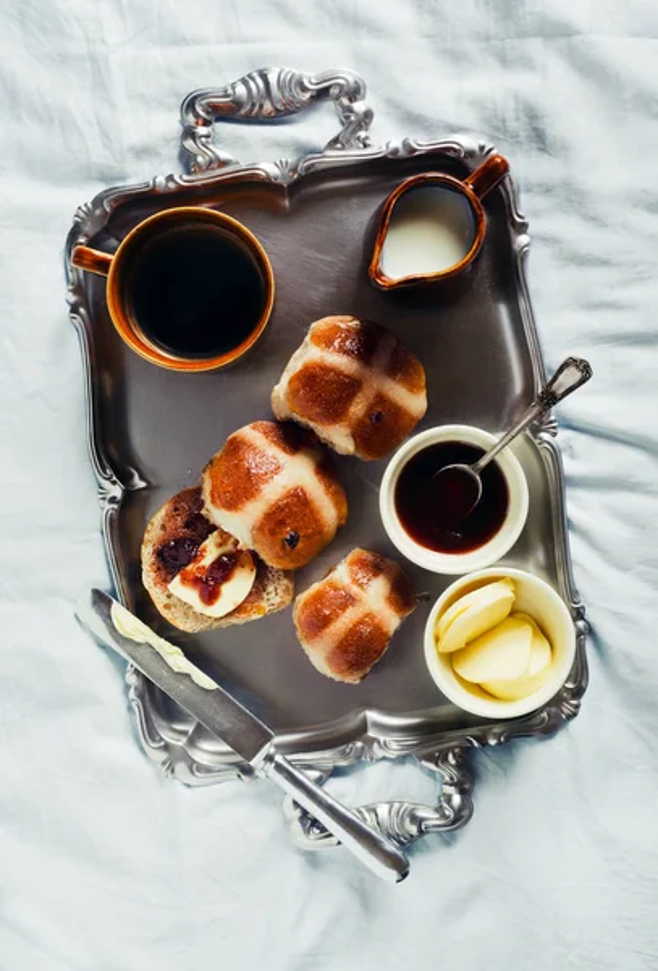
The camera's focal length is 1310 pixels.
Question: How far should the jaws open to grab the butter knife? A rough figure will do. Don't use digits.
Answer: Two centimetres.

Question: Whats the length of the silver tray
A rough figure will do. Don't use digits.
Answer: Forty-one centimetres.

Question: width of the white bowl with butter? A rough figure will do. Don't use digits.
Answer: Eight centimetres.

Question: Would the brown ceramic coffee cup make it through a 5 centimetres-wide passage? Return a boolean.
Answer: False

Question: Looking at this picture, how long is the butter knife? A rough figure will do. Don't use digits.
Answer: Twenty-two centimetres.

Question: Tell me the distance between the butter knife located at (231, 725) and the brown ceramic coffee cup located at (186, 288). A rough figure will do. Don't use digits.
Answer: Twenty-three centimetres.

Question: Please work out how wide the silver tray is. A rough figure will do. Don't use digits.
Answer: Twenty-five centimetres.

